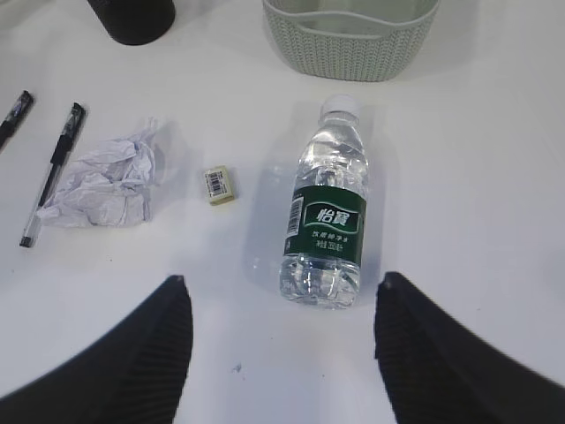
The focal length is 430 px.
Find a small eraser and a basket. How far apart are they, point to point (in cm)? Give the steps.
Small eraser: pixel (216, 177), depth ≈ 39.0 cm
Basket: pixel (351, 40), depth ≈ 35.8 cm
Gap in the image plane ≈ 16.1 cm
Depth gap = 39.0 - 35.8 = 3.2 cm
Straight-line distance = √(gap in the image plane² + depth gap²) = √(16.1² + 3.2²) = 16.4 cm
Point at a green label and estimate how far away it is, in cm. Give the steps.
Location: (327, 223)
Edge pixels: (290, 217), (363, 228)
Span in pixels = √((363 - 290)² + (228 - 217)²) = 74 px
True span ≈ 5.6 cm
Depth = focal length · true span / span in pixels = 430 · 5.6 / 74 = 32.5 cm
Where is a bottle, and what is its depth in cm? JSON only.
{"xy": [320, 276], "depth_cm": 30.5}
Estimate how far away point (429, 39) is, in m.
0.44
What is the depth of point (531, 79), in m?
0.41
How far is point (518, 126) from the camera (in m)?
0.39
